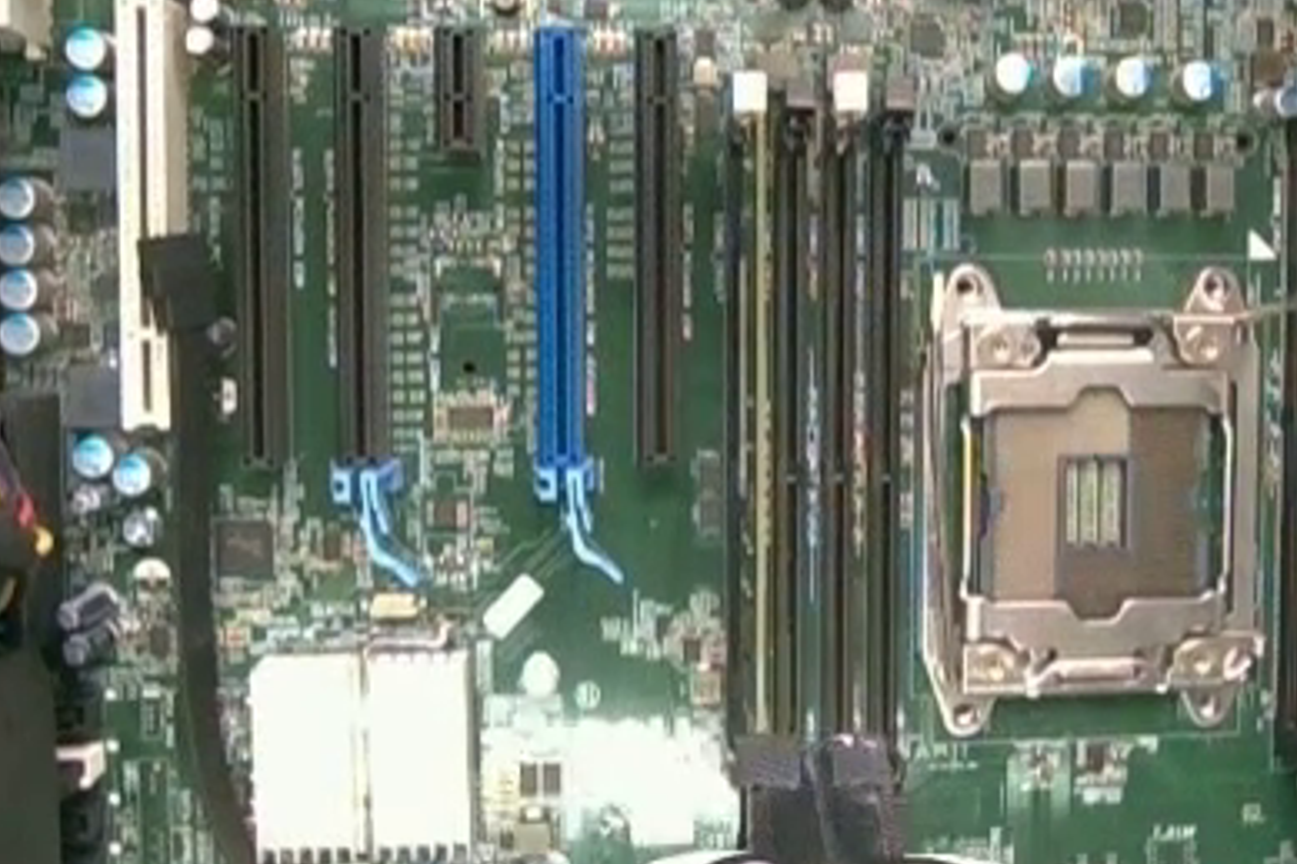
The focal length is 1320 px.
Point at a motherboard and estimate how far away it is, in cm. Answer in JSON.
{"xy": [765, 241], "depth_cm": 27.8}
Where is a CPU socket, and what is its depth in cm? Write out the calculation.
Pixel: (1091, 435)
Edges: (1088, 310), (1093, 694)
Span in the image = √((1093 − 1088)² + (694 − 310)²) = 384 px
True span ≈ 8.4 cm
Distance from the camera = focal length × true span / span in the image = 1320 × 8.4 / 384 = 28.9 cm
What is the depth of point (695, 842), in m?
0.286
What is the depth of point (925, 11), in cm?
28.2
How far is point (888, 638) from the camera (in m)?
0.285
